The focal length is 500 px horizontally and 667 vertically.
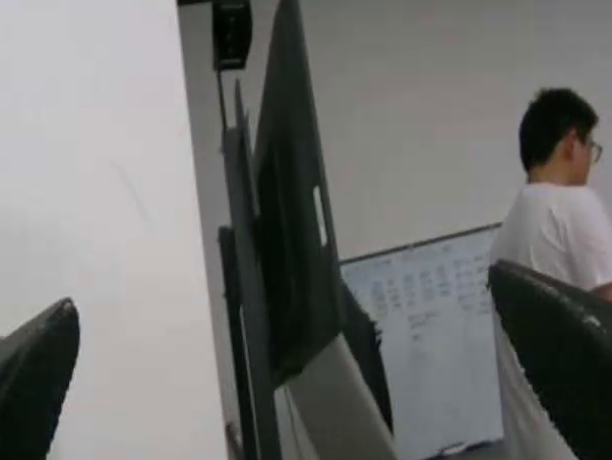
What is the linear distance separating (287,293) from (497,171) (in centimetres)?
261.1

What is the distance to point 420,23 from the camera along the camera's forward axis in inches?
138.85

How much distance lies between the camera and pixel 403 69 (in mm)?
3429

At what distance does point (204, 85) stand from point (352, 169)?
41.18 inches

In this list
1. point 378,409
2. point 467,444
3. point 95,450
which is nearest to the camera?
point 95,450

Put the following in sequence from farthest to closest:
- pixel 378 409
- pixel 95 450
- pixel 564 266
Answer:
pixel 378 409 → pixel 564 266 → pixel 95 450

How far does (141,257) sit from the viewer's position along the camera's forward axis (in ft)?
2.99

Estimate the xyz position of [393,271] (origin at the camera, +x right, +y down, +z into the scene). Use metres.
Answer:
(0.514, 0.189, 3.053)

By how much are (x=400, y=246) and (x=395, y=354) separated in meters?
0.50

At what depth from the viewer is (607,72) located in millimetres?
3599

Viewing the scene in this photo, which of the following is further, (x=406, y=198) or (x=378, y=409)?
(x=406, y=198)

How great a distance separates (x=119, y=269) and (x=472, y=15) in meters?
3.28

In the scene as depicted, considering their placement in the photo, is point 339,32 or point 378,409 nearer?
point 378,409

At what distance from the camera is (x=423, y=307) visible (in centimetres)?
303.1

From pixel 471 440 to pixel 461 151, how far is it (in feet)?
4.40

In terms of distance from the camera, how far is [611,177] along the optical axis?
11.208 ft

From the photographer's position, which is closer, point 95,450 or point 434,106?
point 95,450

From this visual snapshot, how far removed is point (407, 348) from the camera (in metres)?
2.97

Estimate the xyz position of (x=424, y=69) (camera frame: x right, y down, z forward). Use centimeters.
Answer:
(77.2, -79.7, 344.7)

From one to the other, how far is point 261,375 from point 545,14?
3403 millimetres

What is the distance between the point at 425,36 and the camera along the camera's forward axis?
350.9cm

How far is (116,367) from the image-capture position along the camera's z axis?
34.05 inches

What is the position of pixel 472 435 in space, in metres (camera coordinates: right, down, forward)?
(0.935, 0.880, 2.931)
